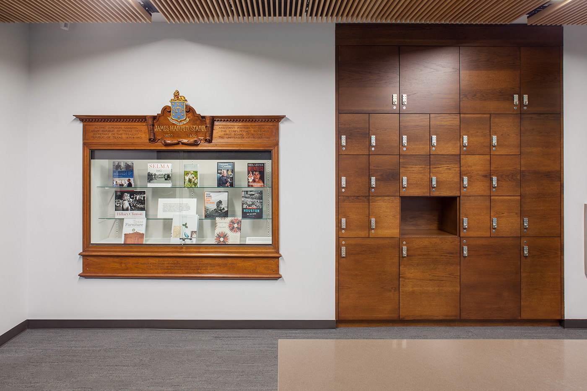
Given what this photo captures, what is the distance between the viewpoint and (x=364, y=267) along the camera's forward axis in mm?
3502

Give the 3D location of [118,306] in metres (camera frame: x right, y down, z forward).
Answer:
(-2.07, 1.31, 3.48)

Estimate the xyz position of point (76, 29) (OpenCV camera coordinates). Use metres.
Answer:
(-2.53, -1.93, 3.44)

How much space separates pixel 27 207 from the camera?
346 centimetres

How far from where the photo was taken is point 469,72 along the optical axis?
137 inches

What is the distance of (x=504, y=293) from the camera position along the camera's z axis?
138 inches

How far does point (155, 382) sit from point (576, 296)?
4.71m

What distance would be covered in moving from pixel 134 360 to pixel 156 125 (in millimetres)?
2475

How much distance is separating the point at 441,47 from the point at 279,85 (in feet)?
6.47

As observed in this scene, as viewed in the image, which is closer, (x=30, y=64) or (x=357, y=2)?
(x=357, y=2)

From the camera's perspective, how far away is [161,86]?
347 cm

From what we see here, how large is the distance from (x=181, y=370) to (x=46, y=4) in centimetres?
371

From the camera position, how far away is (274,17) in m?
3.21

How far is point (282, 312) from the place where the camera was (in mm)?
3500

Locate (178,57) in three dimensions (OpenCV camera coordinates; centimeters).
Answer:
(-134, -162, 346)

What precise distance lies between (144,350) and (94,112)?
2717 mm

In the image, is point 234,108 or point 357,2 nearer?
point 357,2

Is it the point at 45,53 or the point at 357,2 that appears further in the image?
the point at 45,53

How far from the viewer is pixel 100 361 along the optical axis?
2.83 metres

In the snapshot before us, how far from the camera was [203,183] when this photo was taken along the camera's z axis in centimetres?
364

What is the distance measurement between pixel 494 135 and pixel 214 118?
330 centimetres
